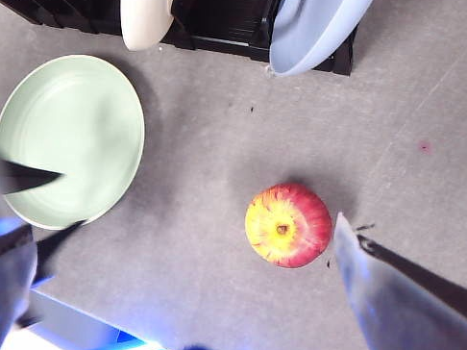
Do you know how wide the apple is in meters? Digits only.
0.067

